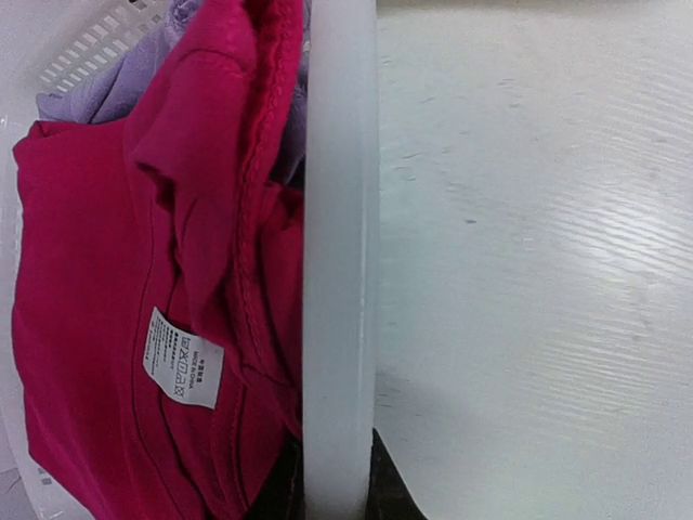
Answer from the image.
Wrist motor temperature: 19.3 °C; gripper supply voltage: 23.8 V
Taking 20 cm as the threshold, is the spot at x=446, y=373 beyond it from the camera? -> no
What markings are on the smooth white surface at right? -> Small dark scuffs and scratches
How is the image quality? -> Slightly grainy, with some glare
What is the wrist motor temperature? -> The wrist motor temperature is 19.3 °C.
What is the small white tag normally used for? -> Giving fabric care instructions
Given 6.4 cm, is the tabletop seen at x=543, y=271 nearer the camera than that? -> no
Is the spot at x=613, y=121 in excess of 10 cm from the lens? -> yes
